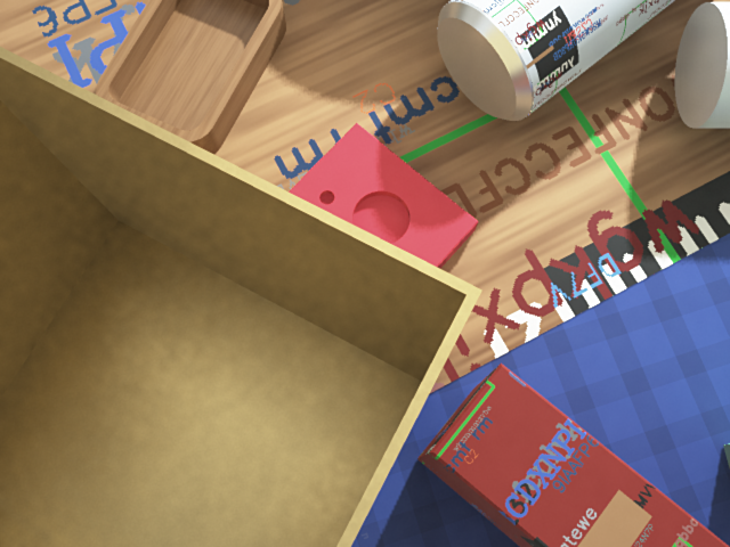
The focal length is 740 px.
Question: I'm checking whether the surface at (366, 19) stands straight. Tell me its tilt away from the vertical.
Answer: 90 deg.

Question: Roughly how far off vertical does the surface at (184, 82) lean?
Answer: 90 deg.

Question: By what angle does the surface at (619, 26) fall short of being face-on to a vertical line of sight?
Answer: 70 deg.

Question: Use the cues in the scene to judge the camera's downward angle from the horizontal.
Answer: 74 deg.

